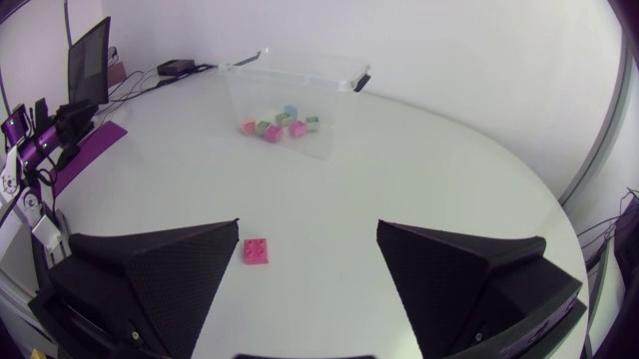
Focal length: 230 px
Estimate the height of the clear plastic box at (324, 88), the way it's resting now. I'd say 18.1 cm.
